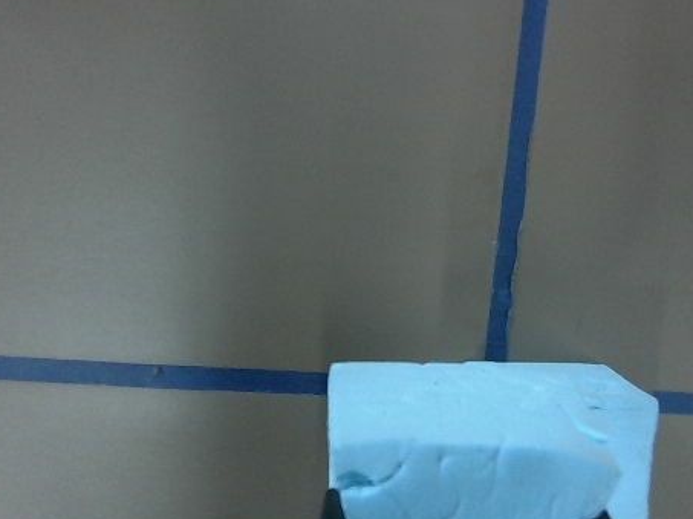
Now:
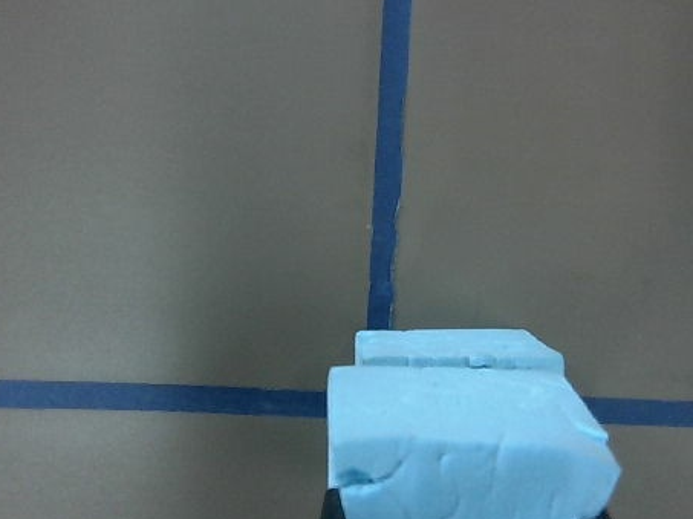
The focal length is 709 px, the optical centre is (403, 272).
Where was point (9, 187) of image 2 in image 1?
[186, 199]
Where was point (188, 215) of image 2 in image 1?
[340, 228]
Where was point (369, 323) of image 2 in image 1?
[488, 326]
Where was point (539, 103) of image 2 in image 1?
[643, 141]
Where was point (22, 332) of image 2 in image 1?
[192, 325]
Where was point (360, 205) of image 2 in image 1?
[487, 224]
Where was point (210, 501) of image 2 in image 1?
hidden
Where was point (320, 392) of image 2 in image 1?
hidden
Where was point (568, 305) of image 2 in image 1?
[658, 314]
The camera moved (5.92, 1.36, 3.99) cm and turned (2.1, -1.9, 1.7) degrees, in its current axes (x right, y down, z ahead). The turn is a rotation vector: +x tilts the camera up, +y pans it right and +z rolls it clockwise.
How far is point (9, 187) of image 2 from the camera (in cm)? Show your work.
Match in image 1: (186, 199)
Lens distortion: small
Without the rotation = (186, 199) rotated by (-2.1, 1.9, -1.7) degrees = (210, 232)
Shift in x = 210 - 9 = 201 px
Pixels from centre = 210 - 403 = -193 px
Depth = (focal length * move right - pixels from centre * move ahead) / shift = (709 * 5.92 - (-193) * 3.99) / 201 = (4197.28 - (-770.07)) / 201 = 4967.35 / 201 = 24.7 cm
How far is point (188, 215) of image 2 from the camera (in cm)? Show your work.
Match in image 1: (340, 228)
Lens distortion: small
Without the rotation = (340, 228) rotated by (-2.1, 1.9, -1.7) degrees = (363, 256)
Shift in x = 363 - 188 = 175 px
Pixels from centre = 363 - 403 = -40 px
Depth = (focal length * move right - pixels from centre * move ahead) / shift = (709 * 5.92 - (-40) * 3.99) / 175 = (4197.28 - (-159.6)) / 175 = 4356.88 / 175 = 24.9 cm
